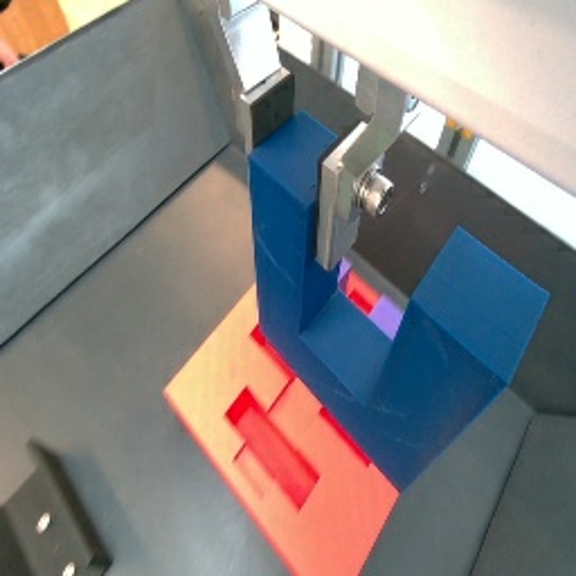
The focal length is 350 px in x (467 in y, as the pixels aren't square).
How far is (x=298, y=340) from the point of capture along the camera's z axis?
17.3 centimetres

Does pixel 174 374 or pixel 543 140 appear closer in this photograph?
pixel 543 140

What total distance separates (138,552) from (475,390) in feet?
1.24

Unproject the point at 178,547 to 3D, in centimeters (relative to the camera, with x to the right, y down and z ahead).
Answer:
(-10.6, 20.2, 36.0)

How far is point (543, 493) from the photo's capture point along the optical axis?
343mm

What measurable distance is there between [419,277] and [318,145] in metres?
0.37

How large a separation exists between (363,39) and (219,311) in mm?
421

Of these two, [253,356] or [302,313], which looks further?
[253,356]

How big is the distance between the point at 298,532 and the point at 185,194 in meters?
0.41

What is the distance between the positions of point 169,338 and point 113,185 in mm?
201

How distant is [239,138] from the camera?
0.59 metres

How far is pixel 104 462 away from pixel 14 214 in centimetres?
27.4

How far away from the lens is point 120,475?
15.32 inches

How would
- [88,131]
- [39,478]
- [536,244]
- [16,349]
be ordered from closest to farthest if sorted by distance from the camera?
[536,244]
[39,478]
[16,349]
[88,131]

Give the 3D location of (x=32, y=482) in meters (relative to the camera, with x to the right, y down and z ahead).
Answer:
(-0.272, 0.160, 0.380)

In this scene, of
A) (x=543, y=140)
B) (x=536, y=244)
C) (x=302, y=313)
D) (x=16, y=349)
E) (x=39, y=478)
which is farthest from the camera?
(x=16, y=349)

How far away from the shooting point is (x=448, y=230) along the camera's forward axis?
411mm

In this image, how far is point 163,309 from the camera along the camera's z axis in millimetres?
477

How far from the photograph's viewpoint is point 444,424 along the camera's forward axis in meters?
0.12

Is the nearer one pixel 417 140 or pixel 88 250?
pixel 417 140

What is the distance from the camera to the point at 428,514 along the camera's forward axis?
0.37m

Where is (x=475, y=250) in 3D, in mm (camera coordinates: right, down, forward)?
(61, -9, 109)

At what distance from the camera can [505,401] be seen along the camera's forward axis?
0.42 m
